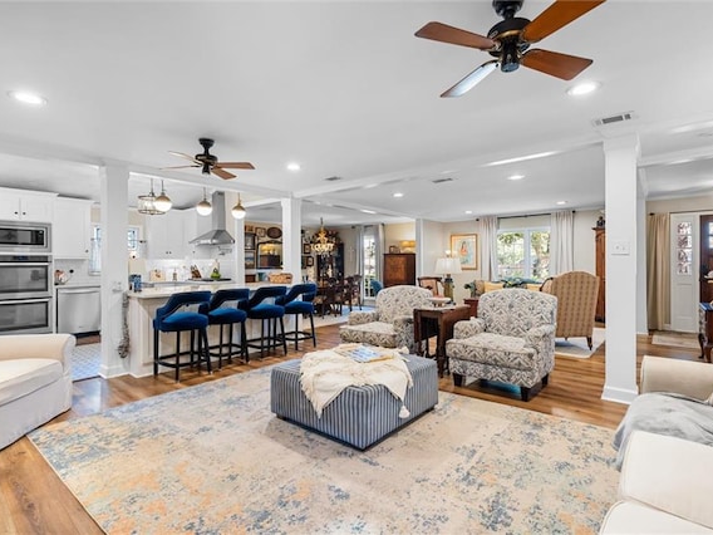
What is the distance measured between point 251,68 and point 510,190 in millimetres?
5064

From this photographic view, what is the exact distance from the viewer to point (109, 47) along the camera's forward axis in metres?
2.20

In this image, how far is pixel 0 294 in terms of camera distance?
5.73m

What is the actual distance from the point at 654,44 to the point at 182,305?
477 cm

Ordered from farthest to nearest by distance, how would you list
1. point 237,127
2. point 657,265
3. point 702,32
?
1. point 657,265
2. point 237,127
3. point 702,32

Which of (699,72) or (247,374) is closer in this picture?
(699,72)

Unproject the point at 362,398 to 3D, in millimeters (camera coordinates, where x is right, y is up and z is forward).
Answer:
(41, -858, 2479)

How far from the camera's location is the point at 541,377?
3487 mm

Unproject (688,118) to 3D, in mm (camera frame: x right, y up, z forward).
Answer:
(2812, 1258, 3100)

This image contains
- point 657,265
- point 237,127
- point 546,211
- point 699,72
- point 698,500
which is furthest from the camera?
point 546,211

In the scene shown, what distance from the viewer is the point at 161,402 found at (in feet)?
11.6

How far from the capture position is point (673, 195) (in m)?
6.56

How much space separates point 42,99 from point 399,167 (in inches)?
138

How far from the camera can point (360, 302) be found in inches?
432

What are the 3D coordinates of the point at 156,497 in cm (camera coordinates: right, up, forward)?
(-108, -125, 209)

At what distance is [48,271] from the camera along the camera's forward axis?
20.4 feet

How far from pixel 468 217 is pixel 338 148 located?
6563 mm

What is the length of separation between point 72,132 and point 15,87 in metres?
0.91

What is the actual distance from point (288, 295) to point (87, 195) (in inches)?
167

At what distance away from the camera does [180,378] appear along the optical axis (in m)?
4.28

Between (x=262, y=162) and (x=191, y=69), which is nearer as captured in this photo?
(x=191, y=69)

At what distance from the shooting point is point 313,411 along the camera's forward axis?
2764 millimetres

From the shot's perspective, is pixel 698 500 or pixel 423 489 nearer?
pixel 698 500
